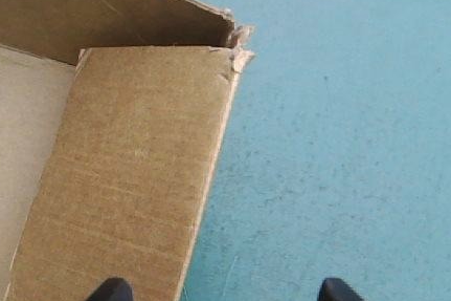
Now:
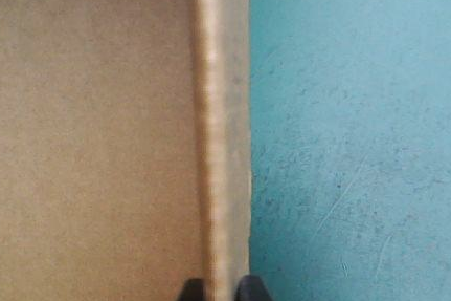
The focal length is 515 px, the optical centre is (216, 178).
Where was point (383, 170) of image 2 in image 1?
[233, 177]
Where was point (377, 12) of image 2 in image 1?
out of view
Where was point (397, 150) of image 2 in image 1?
[248, 153]
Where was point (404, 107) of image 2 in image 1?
[257, 102]
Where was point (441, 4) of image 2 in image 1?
out of view
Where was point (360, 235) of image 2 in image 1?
[205, 255]
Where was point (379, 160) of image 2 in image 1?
[228, 165]
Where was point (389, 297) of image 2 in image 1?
out of view
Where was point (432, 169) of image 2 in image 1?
[285, 177]
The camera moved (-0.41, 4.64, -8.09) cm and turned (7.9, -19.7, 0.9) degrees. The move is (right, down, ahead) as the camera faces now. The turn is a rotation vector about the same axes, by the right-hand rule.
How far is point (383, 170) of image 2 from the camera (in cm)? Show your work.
In image 1: (233, 177)
Lens distortion: small
Without the rotation = (233, 177) rotated by (-7.9, 19.7, -0.9) degrees = (422, 250)
Parallax in y = 250 - 170 = 80 px
Pixels from centre = 250 - 178 = 72 px
Depth = (focal length × move down - pixels from centre × move ahead) / parallax = (515 × 4.64 - 72 × (-8.09)) / 80 = (2389.6 - (-582.48)) / 80 = 2972.08 / 80 = 37.2 cm
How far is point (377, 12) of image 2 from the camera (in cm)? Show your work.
In image 1: out of view, so can't triangulate
Estimated depth ≈ 40.5 cm
